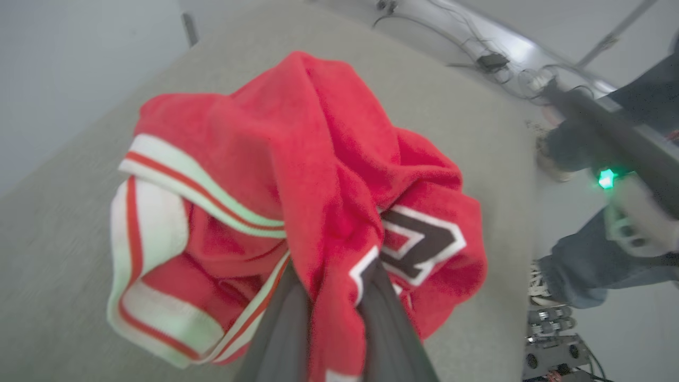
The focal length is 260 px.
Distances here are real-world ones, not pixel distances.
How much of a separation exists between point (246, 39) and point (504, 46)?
4.083 feet

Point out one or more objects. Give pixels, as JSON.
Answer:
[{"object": "garment", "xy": [318, 158]}]

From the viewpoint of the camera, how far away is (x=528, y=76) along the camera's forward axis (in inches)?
42.27

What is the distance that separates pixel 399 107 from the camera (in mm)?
364

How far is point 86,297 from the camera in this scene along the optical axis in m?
0.189

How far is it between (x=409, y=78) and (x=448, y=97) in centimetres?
6.8

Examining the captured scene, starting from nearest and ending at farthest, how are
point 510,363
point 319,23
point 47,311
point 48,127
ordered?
point 47,311 < point 510,363 < point 48,127 < point 319,23

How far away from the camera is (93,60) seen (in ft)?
1.091

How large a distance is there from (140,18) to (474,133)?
50.6 cm

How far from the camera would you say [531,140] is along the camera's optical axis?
400 mm

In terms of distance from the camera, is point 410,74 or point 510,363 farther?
point 410,74

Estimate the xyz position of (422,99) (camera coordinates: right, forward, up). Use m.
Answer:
(0.128, 0.386, 0.126)

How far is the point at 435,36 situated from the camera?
44.09 inches

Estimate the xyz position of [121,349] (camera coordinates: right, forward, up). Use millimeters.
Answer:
(-150, 176, -116)

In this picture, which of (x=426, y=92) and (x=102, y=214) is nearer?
(x=102, y=214)

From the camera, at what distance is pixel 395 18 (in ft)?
3.729

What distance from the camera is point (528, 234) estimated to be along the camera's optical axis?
31.8 cm

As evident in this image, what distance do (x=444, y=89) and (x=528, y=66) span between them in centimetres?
104.3
